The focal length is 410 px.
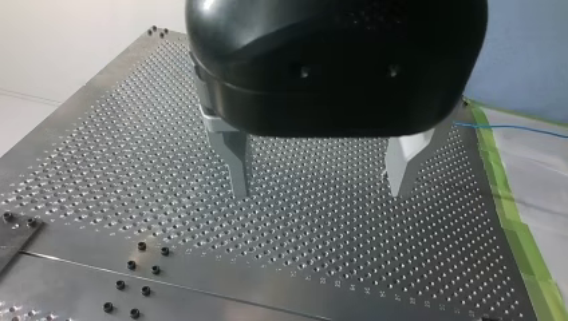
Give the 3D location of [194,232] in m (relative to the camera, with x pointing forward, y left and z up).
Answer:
(0.556, 0.128, -0.080)

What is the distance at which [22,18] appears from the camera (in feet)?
5.144

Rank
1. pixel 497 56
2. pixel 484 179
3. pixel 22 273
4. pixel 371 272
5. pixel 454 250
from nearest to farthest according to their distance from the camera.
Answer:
1. pixel 22 273
2. pixel 371 272
3. pixel 454 250
4. pixel 484 179
5. pixel 497 56

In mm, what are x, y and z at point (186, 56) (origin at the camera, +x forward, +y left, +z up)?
(950, 237, 271)

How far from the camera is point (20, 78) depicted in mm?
1748

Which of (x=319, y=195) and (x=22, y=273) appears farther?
(x=319, y=195)

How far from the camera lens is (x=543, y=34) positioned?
1.240m

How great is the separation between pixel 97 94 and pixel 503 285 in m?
0.754

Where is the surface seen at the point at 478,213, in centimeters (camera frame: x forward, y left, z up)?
(69.7, -32.4, -6.9)

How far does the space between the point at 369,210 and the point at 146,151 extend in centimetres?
37.3

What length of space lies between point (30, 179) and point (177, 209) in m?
0.210

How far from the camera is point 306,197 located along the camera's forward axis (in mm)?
650

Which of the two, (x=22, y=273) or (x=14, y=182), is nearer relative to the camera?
(x=22, y=273)

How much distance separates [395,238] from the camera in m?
0.615

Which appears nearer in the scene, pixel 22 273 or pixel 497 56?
pixel 22 273

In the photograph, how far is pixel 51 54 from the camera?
165.5 cm

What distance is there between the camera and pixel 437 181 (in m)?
0.747

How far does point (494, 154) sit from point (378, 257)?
442 mm

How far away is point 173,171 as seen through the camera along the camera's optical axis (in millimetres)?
641

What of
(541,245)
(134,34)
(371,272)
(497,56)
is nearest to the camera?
(371,272)

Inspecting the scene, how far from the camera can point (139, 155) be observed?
2.148 feet

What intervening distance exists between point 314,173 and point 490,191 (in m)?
0.332

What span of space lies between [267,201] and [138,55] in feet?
1.690
